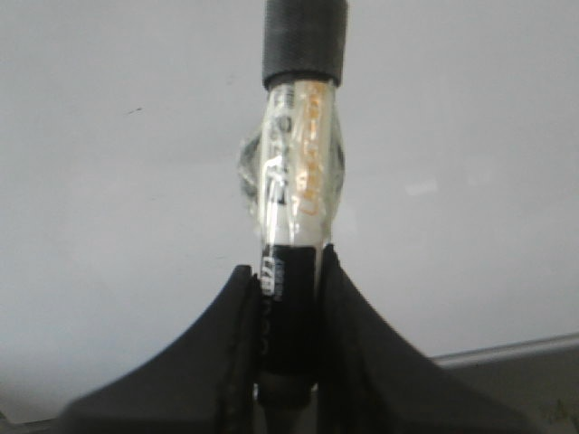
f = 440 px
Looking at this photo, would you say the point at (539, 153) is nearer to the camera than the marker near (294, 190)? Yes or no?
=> no
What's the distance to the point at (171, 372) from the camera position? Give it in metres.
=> Close to 0.068 metres.
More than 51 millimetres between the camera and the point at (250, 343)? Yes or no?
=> yes
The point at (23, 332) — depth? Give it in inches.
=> Somewhere near 13.8 inches.
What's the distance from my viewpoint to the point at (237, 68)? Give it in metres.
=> That's 0.247 metres.
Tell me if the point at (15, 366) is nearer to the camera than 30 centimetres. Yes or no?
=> no
